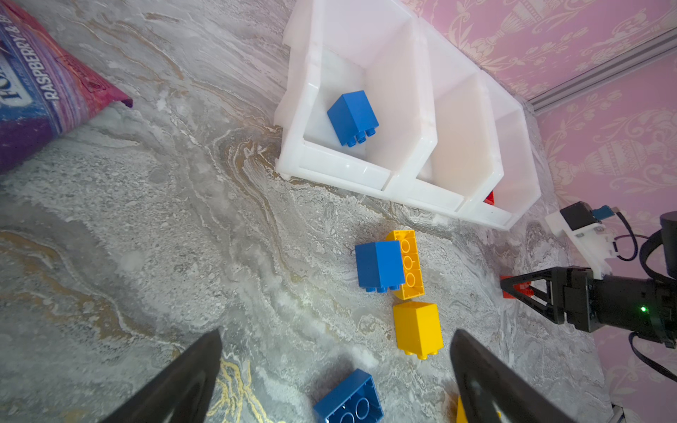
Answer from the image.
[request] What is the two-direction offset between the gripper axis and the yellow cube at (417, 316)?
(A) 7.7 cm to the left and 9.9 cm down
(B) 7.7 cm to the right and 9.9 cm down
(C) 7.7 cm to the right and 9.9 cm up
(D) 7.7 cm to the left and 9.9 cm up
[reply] B
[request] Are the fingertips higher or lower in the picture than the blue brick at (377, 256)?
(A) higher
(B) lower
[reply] B
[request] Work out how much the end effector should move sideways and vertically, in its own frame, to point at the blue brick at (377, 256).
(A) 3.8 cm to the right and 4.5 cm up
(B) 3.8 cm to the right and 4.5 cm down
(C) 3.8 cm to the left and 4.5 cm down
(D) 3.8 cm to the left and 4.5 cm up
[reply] B
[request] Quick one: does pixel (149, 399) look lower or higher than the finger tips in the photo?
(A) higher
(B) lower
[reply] B
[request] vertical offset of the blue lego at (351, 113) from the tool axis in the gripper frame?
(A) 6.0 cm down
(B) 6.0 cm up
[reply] B
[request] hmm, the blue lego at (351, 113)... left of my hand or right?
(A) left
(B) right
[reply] B
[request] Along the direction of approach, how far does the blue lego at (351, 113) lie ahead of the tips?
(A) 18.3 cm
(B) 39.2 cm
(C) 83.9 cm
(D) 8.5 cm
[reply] A
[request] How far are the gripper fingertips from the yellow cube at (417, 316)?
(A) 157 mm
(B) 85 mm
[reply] A
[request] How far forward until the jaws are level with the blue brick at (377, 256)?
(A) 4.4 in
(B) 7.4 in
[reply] A
